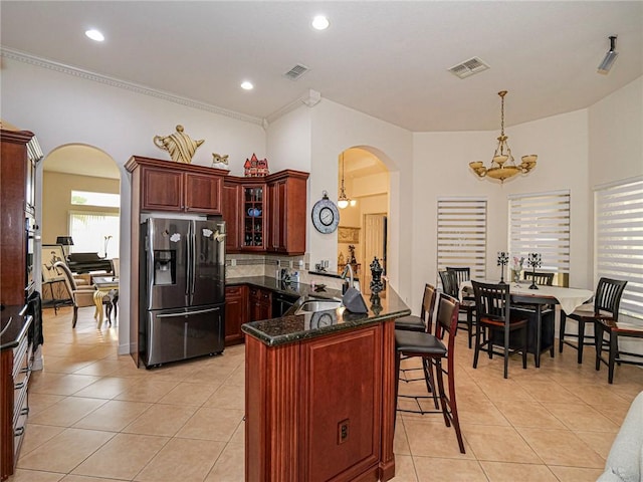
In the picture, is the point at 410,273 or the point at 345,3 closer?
the point at 345,3

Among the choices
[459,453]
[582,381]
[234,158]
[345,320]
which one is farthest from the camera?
[234,158]

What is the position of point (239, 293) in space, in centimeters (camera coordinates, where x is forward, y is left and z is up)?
(454, 112, -72)

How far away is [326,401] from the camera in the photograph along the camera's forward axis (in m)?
1.74

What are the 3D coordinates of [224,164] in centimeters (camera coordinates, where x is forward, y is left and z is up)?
(457, 134, 106)

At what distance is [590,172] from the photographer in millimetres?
4797

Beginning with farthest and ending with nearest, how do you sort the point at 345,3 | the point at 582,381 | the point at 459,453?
the point at 582,381 > the point at 345,3 > the point at 459,453

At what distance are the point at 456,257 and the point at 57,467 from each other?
5.71m

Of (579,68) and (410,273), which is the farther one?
(410,273)

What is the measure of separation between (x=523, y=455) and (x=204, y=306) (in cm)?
337

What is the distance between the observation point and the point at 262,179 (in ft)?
15.6

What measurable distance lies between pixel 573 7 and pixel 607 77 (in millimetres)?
1810

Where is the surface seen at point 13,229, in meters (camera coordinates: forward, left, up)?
(2.91, 2.70, 0.10)

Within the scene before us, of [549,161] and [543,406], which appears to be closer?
[543,406]

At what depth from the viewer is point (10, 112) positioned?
11.6 feet

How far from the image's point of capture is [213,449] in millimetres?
2346

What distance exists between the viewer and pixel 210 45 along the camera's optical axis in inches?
134

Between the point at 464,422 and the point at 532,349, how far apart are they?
187 centimetres

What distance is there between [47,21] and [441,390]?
4702 millimetres

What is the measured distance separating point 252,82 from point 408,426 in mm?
4117

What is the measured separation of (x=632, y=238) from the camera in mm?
4078

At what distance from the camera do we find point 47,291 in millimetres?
7016

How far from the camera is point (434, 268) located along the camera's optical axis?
5.95 metres
